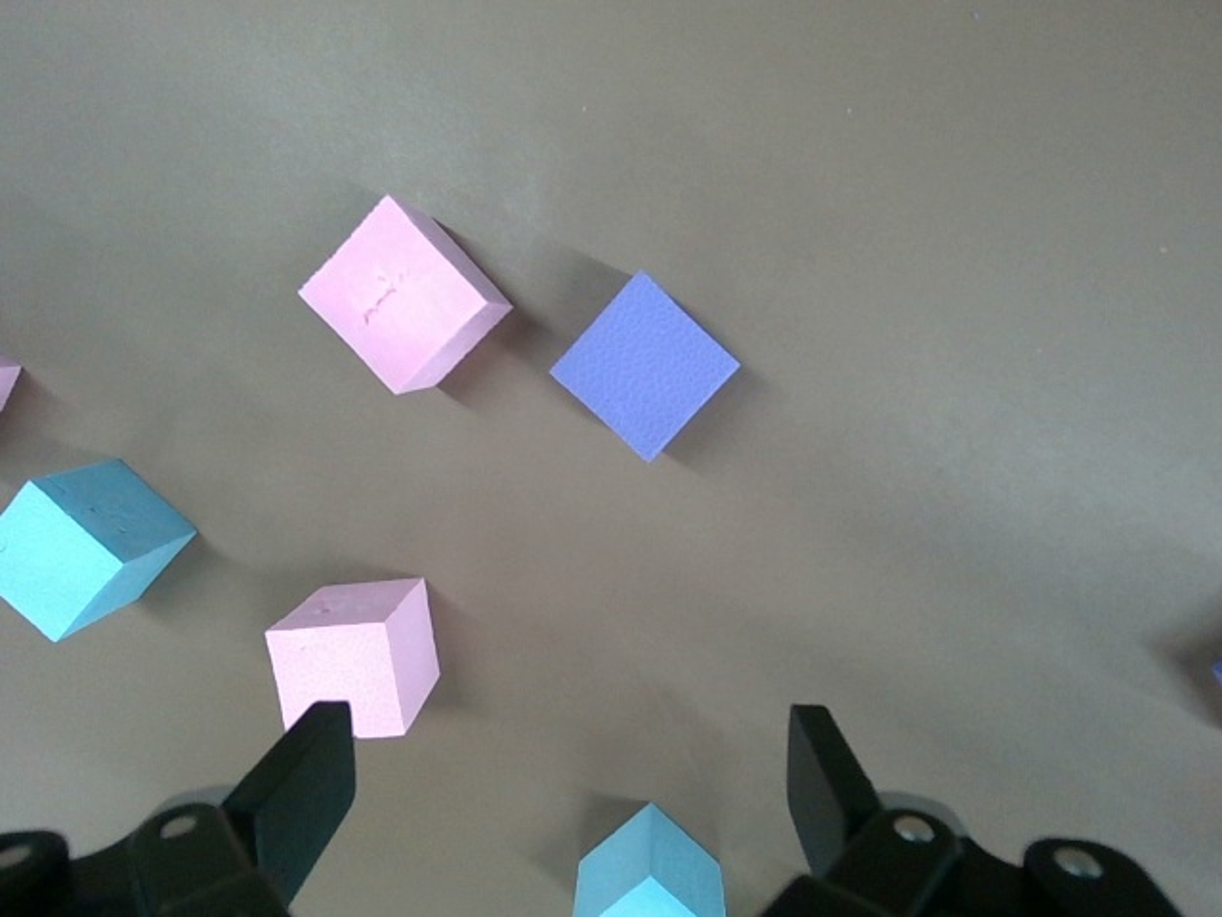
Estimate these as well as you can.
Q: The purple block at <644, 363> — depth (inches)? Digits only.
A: 12.8
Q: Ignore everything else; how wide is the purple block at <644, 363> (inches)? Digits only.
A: 2.4
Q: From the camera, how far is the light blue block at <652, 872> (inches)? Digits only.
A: 15.0
